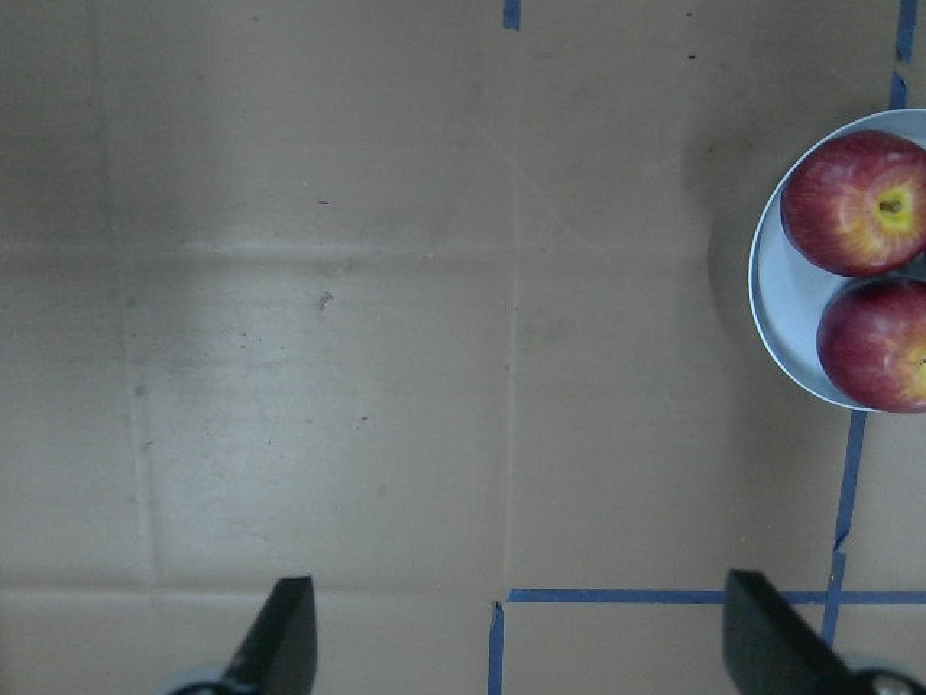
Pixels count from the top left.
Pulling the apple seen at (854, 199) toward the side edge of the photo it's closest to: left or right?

right

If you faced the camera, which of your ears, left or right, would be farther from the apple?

right

